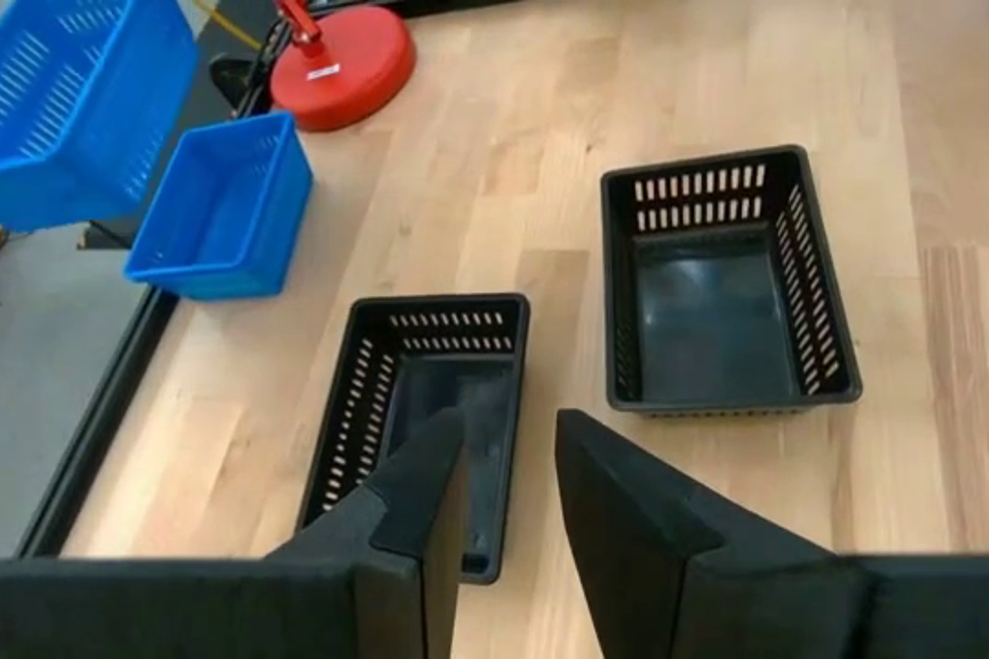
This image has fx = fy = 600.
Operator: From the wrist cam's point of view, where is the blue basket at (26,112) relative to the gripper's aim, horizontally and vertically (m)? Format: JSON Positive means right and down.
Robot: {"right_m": -0.267, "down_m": -0.060}
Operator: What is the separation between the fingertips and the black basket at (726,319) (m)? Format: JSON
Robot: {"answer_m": 0.282}
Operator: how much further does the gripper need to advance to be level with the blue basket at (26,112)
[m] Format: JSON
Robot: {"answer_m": 0.272}
